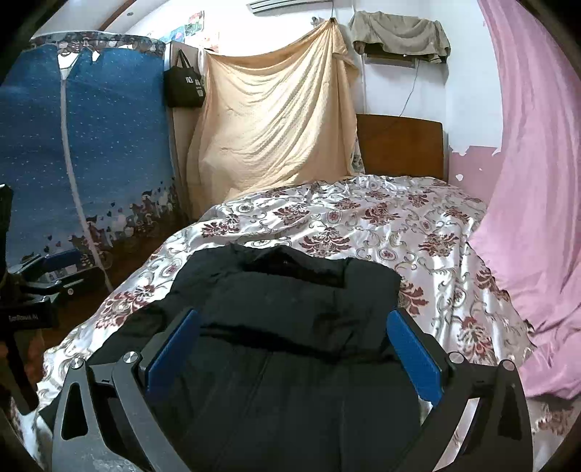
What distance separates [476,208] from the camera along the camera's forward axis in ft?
2.618

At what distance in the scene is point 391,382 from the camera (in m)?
0.265

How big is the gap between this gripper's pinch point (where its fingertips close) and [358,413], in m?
0.223

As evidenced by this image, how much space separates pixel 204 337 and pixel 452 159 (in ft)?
6.104

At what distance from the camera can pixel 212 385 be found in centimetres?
27.7

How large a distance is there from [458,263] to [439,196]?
27.10 inches

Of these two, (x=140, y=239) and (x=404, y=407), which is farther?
(x=140, y=239)

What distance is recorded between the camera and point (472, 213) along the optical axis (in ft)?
2.499

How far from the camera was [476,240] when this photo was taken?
1.836 feet

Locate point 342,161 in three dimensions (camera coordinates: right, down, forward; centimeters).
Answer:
(38.2, -63.2, 153.8)

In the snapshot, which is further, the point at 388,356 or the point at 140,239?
the point at 140,239

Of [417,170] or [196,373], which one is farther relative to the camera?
[417,170]

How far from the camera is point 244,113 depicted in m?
1.388

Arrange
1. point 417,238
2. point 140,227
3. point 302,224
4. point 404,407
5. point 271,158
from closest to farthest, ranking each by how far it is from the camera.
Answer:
point 404,407, point 417,238, point 302,224, point 140,227, point 271,158

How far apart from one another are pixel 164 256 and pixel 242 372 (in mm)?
481

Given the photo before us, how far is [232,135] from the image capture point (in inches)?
53.26

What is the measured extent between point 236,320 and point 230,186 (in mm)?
1134

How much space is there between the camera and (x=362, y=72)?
1.314m

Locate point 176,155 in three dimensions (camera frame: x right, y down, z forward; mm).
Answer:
(-801, -648, 1338)

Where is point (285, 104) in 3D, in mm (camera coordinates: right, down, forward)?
(-33, -991, 1336)

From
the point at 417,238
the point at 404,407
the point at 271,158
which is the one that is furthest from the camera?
the point at 271,158

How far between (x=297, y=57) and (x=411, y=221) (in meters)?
1.537

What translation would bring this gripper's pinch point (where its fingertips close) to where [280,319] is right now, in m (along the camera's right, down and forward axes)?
(-0.016, 0.081, 0.223)

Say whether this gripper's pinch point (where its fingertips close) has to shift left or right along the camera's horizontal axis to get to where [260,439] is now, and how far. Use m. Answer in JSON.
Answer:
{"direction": "left", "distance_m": 0.037}

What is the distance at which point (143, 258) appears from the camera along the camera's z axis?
1041 mm

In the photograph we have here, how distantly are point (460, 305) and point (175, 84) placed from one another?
5.760 feet

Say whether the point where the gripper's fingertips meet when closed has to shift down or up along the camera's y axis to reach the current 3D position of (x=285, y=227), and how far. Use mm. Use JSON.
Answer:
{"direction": "up", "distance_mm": 107}
